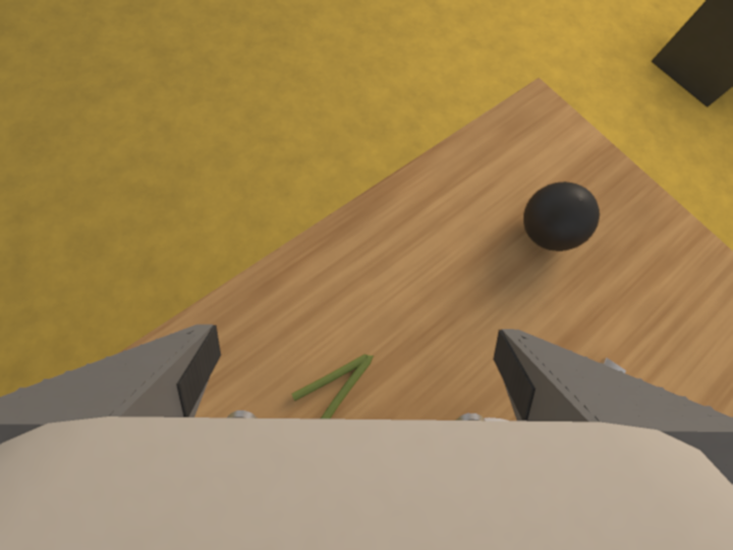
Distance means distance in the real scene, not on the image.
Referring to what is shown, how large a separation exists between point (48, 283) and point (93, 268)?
98mm

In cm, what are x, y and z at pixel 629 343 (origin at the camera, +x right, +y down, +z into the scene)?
(15.1, 3.9, 23.0)

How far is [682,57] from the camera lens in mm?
1312

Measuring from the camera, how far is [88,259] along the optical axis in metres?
0.96

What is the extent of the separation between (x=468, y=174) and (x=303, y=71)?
3.753ft

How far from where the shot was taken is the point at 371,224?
0.787 ft

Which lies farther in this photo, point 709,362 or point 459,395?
point 709,362

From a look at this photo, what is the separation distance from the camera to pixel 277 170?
1.09 metres

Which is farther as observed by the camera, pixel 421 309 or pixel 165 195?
pixel 165 195

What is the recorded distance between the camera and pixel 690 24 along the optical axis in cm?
124.8

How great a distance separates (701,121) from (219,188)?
1540 millimetres

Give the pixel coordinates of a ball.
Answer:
(561,216)

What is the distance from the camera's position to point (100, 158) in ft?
3.46

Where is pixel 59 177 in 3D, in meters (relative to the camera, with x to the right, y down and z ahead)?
(-0.786, -0.249, 1.025)

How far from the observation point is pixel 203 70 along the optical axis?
3.899 ft

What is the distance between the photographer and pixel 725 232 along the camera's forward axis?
1.17 meters

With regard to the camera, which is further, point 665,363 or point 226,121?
point 226,121

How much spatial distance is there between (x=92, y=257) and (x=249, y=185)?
41.3cm
